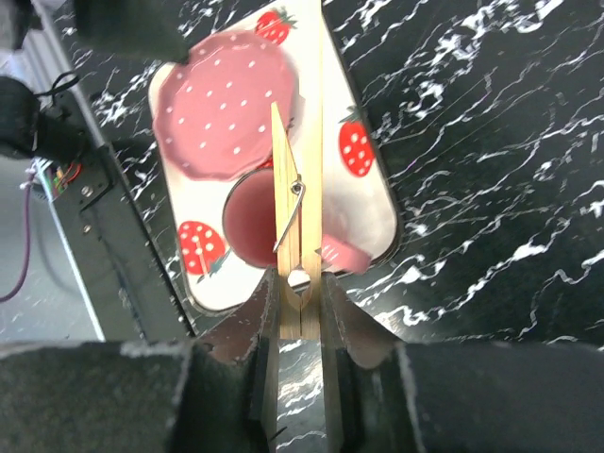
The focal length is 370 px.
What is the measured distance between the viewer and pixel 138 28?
0.669 ft

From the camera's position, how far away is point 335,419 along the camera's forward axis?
0.081m

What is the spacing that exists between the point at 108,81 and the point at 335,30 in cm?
35.7

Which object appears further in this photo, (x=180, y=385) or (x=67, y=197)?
(x=67, y=197)

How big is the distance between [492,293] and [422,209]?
0.105 metres

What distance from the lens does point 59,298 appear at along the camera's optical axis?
53.0 cm

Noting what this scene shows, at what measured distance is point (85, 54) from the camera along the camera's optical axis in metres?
0.583

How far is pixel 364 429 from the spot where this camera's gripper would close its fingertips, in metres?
0.093

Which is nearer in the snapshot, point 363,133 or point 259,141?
point 363,133

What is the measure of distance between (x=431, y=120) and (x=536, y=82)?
104 mm

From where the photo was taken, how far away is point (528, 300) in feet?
1.121

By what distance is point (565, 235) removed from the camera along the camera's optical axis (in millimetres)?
339

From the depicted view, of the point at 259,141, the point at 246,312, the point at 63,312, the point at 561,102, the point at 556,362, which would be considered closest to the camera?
the point at 556,362

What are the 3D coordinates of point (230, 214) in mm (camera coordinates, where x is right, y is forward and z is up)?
(-65, 321, 14)

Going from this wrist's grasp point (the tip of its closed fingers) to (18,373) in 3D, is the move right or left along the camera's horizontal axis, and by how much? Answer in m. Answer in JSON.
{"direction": "left", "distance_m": 0.024}

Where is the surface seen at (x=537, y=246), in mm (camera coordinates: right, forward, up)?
(219, 345, -15)

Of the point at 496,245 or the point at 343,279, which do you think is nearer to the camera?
the point at 496,245

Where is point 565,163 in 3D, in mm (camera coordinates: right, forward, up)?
(246, 346, 63)

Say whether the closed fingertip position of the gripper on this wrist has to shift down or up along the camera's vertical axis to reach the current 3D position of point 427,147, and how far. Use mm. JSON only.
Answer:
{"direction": "up", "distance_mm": 107}

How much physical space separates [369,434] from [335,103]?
1.345 ft

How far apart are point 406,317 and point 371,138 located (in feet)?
0.625

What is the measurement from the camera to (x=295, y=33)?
45.5 cm

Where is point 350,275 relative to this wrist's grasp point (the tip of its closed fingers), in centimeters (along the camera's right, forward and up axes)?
(5.0, 25.0, -2.9)

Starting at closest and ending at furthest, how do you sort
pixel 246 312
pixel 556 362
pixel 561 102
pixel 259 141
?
pixel 556 362 < pixel 246 312 < pixel 561 102 < pixel 259 141

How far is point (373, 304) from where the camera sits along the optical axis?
1.272 ft

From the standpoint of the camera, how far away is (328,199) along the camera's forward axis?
41.4 centimetres

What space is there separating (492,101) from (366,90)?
13.3 cm
